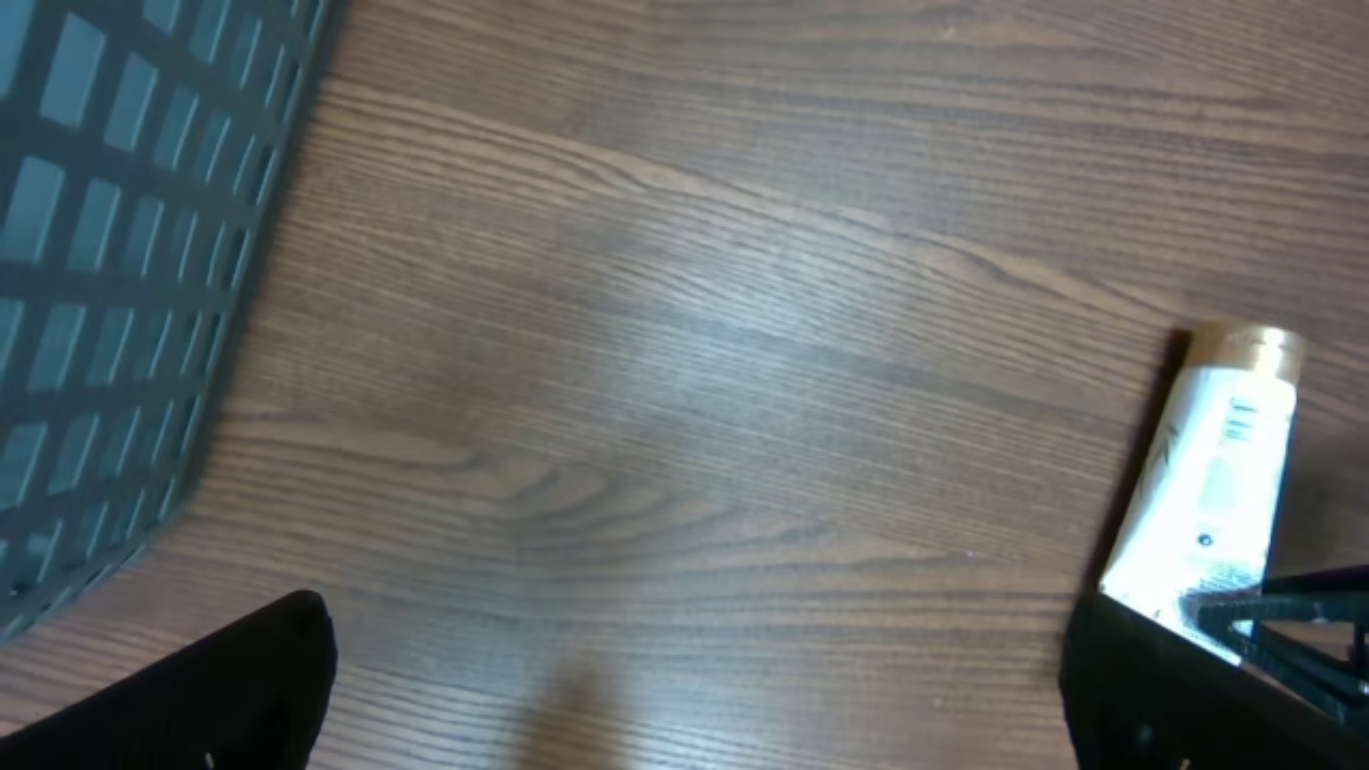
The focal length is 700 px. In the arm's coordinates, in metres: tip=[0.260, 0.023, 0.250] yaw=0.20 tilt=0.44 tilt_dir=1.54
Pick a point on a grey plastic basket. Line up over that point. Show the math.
Grey plastic basket: pixel (159, 88)
Going straight down, the gripper lands at: (630, 440)
Gap right in the image: about -0.143 m
Gap up in the image: about 0.117 m
Image right, in the arm's axes = (cos(yaw), sin(yaw)) = (cos(0.20), sin(0.20)) = (0.980, 0.199)
Image up, in the arm's axes = (-sin(yaw), cos(yaw)) = (-0.199, 0.980)
Move = gap right * image right + gap up * image up = -0.143 * (0.980, 0.199) + 0.117 * (-0.199, 0.980) = (-0.163, 0.086) m
New position = tip + move = (0.260, 0.023) + (-0.163, 0.086) = (0.097, 0.109) m
Distance to move = sqrt((-0.163)^2 + 0.086^2) = 0.184 m
Lined up to begin with (within 0.02 m)? 0.184 >= 0.02, so no
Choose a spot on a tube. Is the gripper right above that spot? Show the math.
Tube: pixel (1190, 548)
Going straight down, the gripper lands at: (630, 440)
Gap right in the image: about 0.280 m
Gap up in the image: about -0.052 m
Image right, in the arm's axes = (cos(yaw), sin(yaw)) = (cos(0.20), sin(0.20)) = (0.980, 0.199)
Image up, in the arm's axes = (-sin(yaw), cos(yaw)) = (-0.199, 0.980)
Move = gap right * image right + gap up * image up = 0.280 * (0.980, 0.199) + (-0.052) * (-0.199, 0.980) = (0.285, 0.005) m
New position = tip + move = (0.260, 0.023) + (0.285, 0.005) = (0.545, 0.028) m
Distance to move = sqrt(0.285^2 + 0.005^2) = 0.285 m
Lined up (within 0.02 m)? 0.285 >= 0.02, so no
